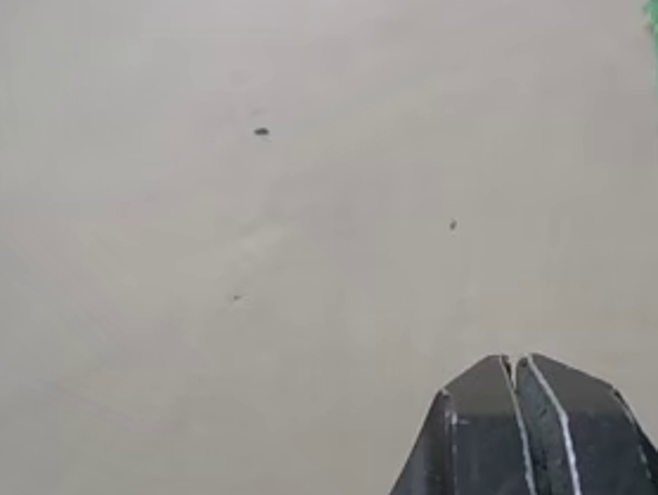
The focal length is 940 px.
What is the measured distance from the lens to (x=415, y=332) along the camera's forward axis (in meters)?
0.130

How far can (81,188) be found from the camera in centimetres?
14.6

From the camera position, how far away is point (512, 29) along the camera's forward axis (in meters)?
0.162

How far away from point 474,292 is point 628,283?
2.3 cm

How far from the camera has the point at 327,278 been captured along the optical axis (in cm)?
13.6

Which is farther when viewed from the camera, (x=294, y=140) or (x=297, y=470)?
(x=294, y=140)

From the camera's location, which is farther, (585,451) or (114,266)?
(114,266)

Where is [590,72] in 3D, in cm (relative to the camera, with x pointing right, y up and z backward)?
(4.4, 3.0, -15.7)

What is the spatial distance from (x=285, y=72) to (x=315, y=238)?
33 millimetres

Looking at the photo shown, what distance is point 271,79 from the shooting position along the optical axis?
0.514 ft

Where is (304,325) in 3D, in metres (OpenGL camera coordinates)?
(-0.003, -0.011, -0.132)

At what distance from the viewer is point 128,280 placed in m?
0.136

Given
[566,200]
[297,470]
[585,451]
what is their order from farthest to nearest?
[566,200] → [297,470] → [585,451]

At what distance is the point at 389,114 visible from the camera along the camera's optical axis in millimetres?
152

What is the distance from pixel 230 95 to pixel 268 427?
58 millimetres

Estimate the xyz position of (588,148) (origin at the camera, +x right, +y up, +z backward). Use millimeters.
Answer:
(42, 16, -148)

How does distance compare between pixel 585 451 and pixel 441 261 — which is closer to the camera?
pixel 585 451

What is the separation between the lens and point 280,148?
0.149m

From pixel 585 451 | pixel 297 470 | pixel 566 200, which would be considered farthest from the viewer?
pixel 566 200

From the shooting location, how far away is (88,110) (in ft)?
0.507

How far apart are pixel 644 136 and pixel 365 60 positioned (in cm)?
4.8
